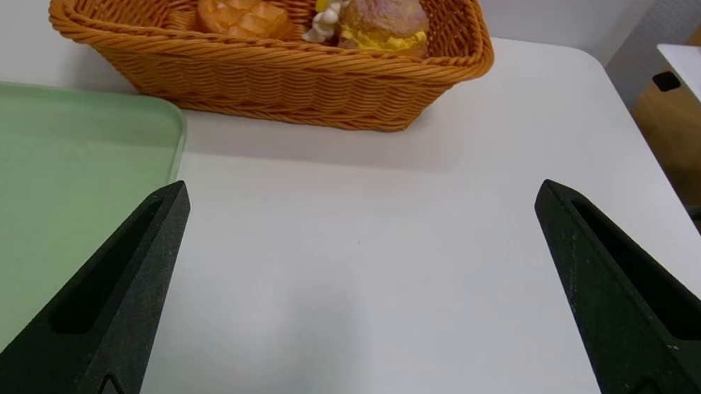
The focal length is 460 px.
Find out if the spot at column 156, row 131 is farther than 16 cm from the camera
Yes or no? yes
Find out if the spot at column 666, row 350 is farther than 10 cm from the camera
Yes or no? no
Find out if the spot at column 275, row 371 is farther than 20 cm from the camera
Yes or no? yes
Find out if the spot at column 69, row 376 is farther than 15 cm from the camera
Yes or no? no
Find out if the spot at column 71, row 237 is farther than 10 cm from the camera
Yes or no? yes
Find out if the spot at column 605, row 97 is farther than 80 cm from the camera
Yes or no? no
